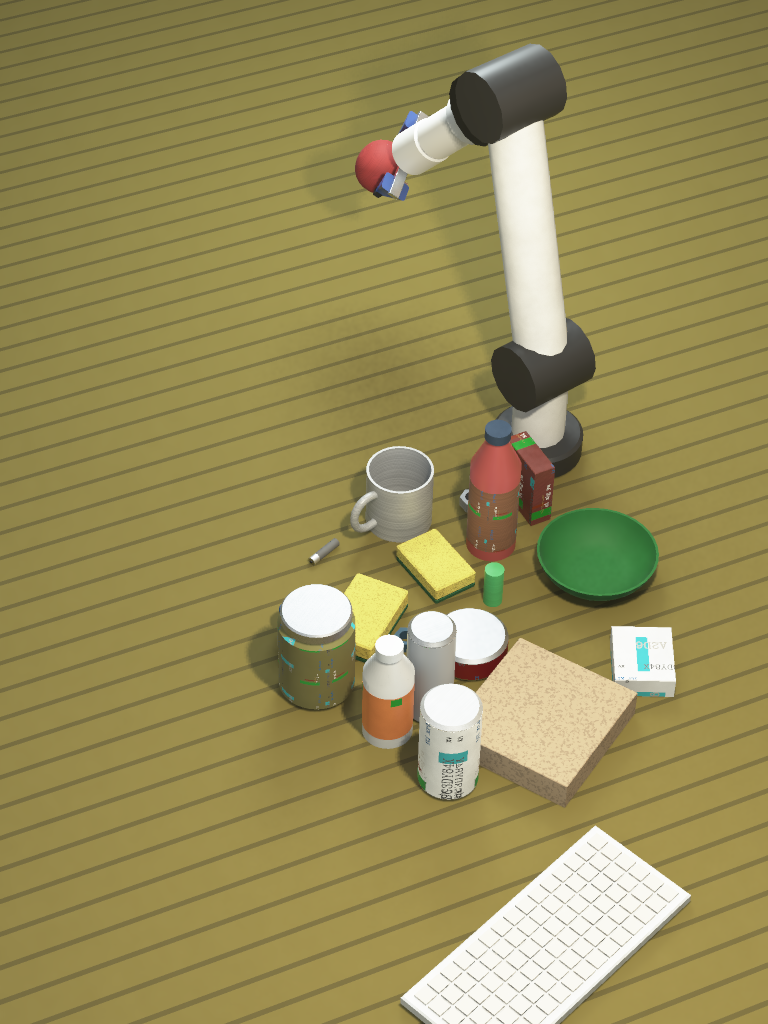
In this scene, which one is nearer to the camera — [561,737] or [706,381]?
[561,737]

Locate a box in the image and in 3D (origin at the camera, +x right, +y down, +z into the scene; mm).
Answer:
(534, 479), at (176, -38, 2915)

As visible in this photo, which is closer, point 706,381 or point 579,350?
point 579,350

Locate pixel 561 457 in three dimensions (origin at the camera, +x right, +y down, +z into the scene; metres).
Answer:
(0.214, -0.066, 3.008)

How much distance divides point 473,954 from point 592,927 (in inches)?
5.05

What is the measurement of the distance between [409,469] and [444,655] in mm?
360

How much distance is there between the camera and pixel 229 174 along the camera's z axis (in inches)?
135.57

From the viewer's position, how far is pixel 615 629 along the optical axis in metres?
2.819

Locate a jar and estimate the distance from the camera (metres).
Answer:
[316, 647], 2.688 metres

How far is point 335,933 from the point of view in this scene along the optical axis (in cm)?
255.4

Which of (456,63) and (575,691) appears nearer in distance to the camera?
(575,691)

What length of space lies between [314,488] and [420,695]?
1.288 ft

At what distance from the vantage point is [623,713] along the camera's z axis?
2.725 metres

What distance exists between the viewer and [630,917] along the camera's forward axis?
2.553 meters

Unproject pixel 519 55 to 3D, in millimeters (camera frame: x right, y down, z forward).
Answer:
(150, -504, 2752)

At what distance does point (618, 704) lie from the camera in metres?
2.729

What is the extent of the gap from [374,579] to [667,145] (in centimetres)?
96.3

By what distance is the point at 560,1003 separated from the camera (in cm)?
248.0

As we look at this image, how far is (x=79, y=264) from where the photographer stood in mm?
3302
